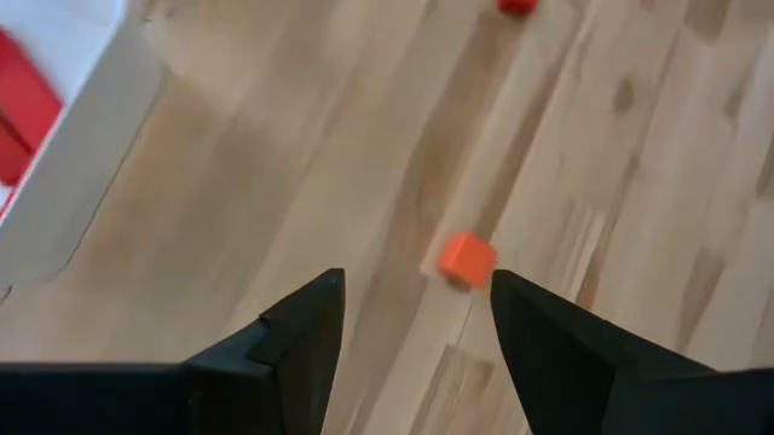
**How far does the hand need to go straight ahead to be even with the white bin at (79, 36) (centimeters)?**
20.7 centimeters

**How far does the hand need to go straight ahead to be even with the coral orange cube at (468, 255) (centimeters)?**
16.3 centimeters

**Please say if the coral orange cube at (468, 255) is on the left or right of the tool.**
Right

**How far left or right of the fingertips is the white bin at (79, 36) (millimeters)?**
Left by 232 millimeters

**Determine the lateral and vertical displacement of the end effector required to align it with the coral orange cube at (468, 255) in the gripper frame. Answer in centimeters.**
Right by 4.7 centimeters and down by 6.5 centimeters

